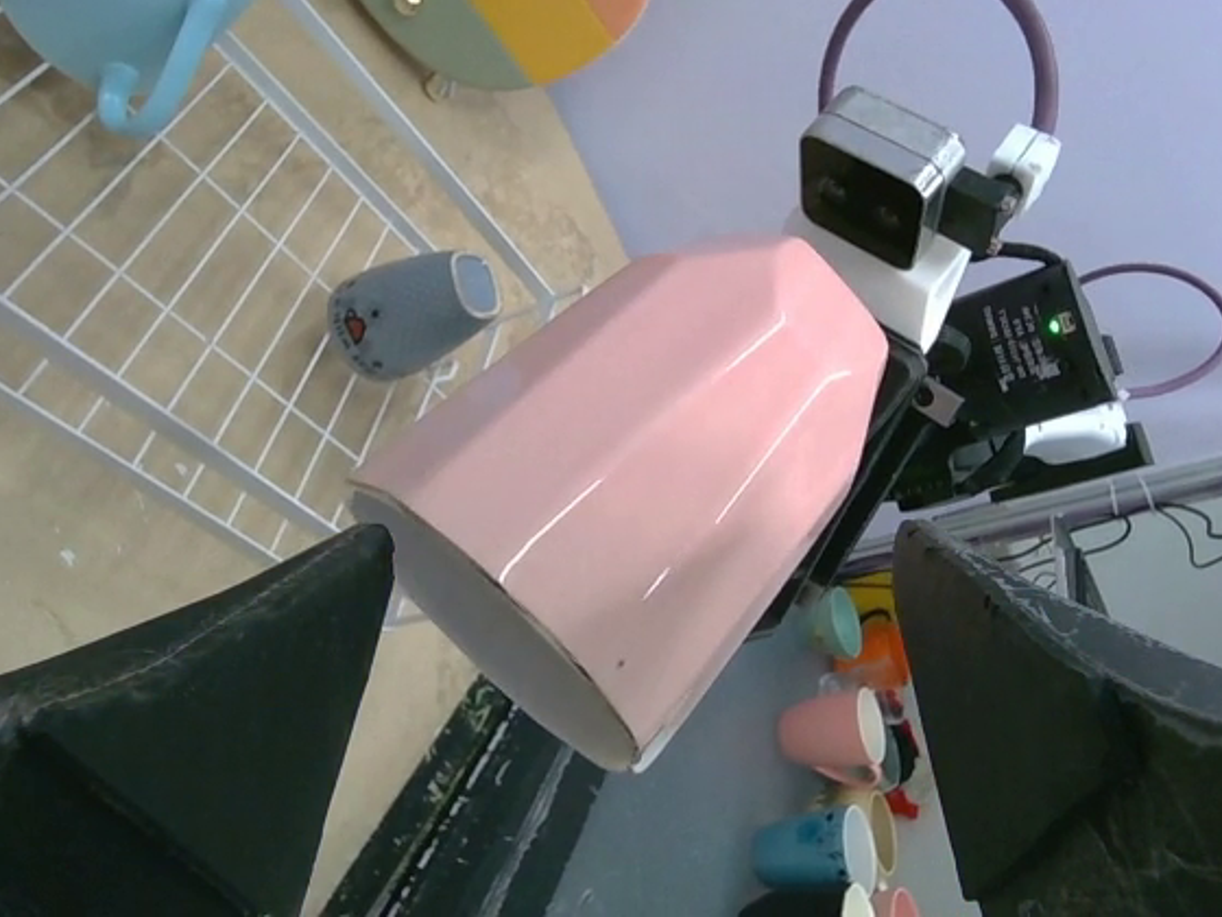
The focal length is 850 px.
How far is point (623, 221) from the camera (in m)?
1.03
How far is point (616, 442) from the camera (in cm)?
15.1
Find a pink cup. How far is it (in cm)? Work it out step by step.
Position in the image: (830, 732)
Edges: (780, 736), (884, 736)
Apparent size = 884 − 780 = 104 px
True size ≈ 11.8 cm
Depth = focal length × true size / apparent size = 850 × 11.8 / 104 = 96.4 cm
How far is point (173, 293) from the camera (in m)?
0.47
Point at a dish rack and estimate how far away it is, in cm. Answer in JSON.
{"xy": [160, 274], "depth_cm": 46.6}
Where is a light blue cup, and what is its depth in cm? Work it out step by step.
Position in the image: (819, 850)
Edges: (753, 848), (873, 848)
Apparent size = 873 − 753 = 120 px
True size ≈ 11.8 cm
Depth = focal length × true size / apparent size = 850 × 11.8 / 120 = 83.6 cm
